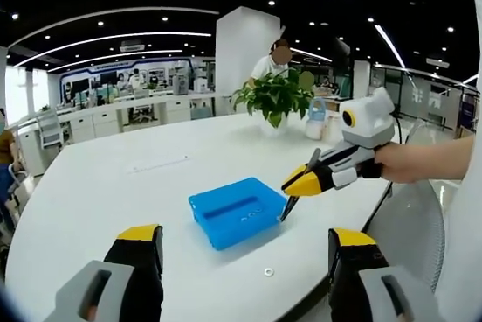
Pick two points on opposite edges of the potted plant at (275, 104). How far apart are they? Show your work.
Real size ≈ 23.5 cm
Opposite edges: (259, 79), (286, 121)
Size in the image = √((286 - 259)² + (121 - 79)²) = 50 px
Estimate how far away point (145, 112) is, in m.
4.57
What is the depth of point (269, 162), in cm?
64.1
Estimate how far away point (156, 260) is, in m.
0.07
